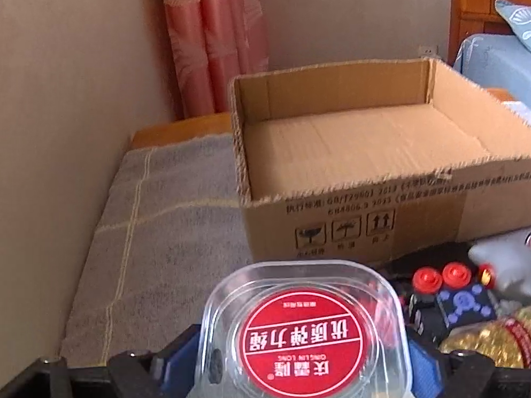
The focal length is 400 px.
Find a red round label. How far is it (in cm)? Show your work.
Location: (302, 343)
Edges: (239, 345), (367, 345)
Apparent size = 367 - 239 = 128 px
Actual size ~ 4.2 cm
Depth = focal length * actual size / apparent size = 400 * 4.2 / 128 = 13.1 cm
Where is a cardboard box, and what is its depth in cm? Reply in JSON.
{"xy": [376, 162], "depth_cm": 37.4}
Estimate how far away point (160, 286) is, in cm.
29.3
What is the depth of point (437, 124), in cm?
43.5
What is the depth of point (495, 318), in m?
0.22
